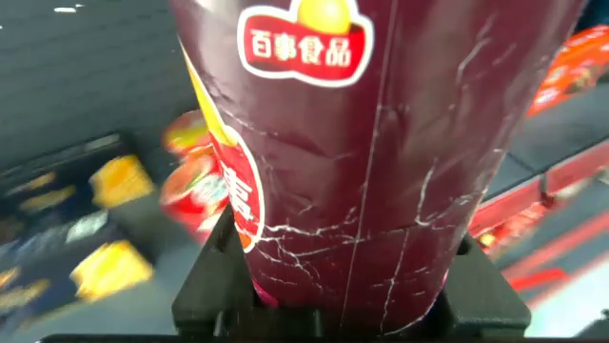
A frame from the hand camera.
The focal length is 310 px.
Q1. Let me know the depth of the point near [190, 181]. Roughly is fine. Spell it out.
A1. thirty-four centimetres

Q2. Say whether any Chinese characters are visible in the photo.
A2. Yes, there are.

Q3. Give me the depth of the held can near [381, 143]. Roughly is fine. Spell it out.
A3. four centimetres

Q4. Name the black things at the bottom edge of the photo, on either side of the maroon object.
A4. gripper fingers

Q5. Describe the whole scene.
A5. A dark maroon package with creased, shiny wrapping fills the middle of the view, with black gripper fingers at its lower end. Behind it, blurry red items and dark boxes with yellow patches sit on a dark grey surface to the left. Red bars and other red items are blurred on the right.

